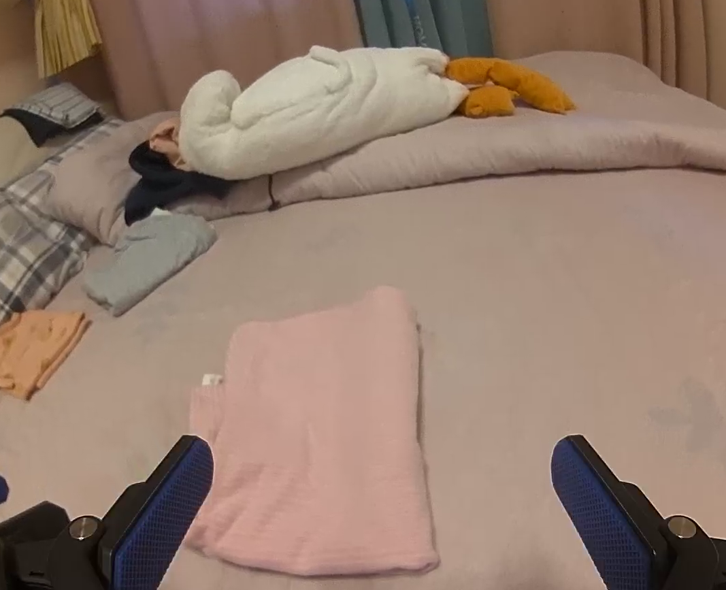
Please tell me the depth of the spot at pixel (59, 105) as seen from the camera. Tell me briefly.

Somewhere near 41 inches.

Who is nearer to the camera, the spot at pixel (45, 470) or the spot at pixel (403, 32)? Answer in a sentence.

Pretty sure it's the spot at pixel (45, 470).

Of the two, the spot at pixel (578, 143) and the spot at pixel (177, 66), which one is farther back? Answer in a sentence.

My answer is the spot at pixel (177, 66).

Distance of the spot at pixel (318, 578) from camera < 4.3 inches? (yes/no)

no

